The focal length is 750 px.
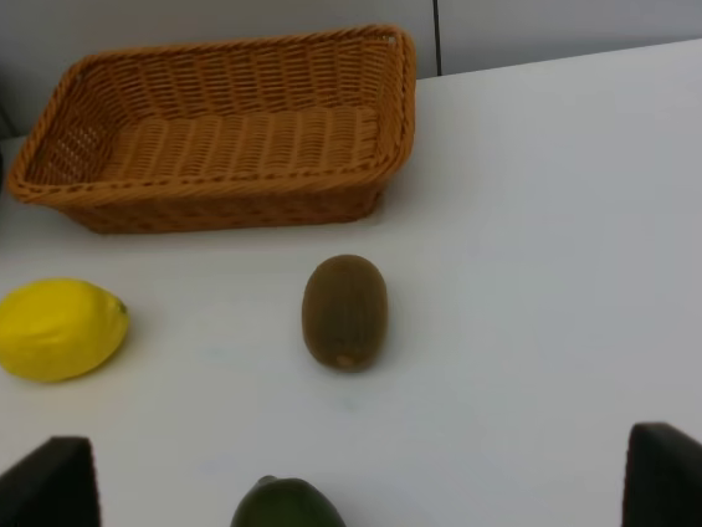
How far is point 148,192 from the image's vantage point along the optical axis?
1.653 feet

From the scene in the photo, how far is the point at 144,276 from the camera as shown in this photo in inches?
21.39

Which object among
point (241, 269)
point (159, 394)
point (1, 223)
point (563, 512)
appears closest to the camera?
point (563, 512)

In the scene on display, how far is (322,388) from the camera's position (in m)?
0.454

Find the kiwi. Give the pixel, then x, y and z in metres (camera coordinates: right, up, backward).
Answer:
[343, 311], at (-0.004, -0.028, -0.443)

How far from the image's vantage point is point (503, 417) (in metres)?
0.423

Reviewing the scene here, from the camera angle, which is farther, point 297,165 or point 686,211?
point 297,165

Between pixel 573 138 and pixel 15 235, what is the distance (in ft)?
1.455

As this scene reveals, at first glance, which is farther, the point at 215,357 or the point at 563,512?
the point at 215,357

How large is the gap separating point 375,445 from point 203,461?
3.95 inches

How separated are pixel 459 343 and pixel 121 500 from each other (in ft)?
0.715

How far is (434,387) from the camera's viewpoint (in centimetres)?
44.3

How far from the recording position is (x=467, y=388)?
43.9 cm

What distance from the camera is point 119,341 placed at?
482 millimetres

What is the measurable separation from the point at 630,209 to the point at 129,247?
363 millimetres

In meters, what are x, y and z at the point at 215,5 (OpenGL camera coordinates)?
(-0.114, 0.217, -0.638)

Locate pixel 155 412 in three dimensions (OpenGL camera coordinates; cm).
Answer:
(-12.0, -9.1, -45.8)

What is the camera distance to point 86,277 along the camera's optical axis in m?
0.551
